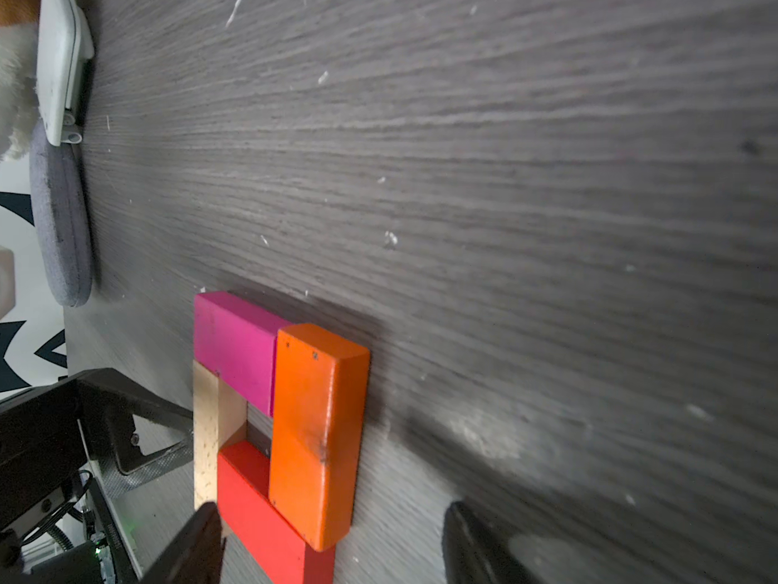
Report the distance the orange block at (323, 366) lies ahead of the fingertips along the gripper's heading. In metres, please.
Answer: Approx. 0.025 metres.
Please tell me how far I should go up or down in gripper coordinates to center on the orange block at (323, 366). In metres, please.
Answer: Move the gripper 0.026 metres up.
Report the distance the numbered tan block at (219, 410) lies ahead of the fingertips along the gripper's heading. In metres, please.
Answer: Approx. 0.059 metres.
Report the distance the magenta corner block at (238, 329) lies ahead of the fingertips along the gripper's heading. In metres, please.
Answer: Approx. 0.056 metres.
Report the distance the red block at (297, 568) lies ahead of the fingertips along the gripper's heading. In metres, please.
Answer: Approx. 0.012 metres.
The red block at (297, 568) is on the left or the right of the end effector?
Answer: Left, I think.
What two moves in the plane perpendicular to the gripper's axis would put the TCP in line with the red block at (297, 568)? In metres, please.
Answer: You'd move 0.015 metres left and 0.041 metres down.
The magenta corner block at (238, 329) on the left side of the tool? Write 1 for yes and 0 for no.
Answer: 1
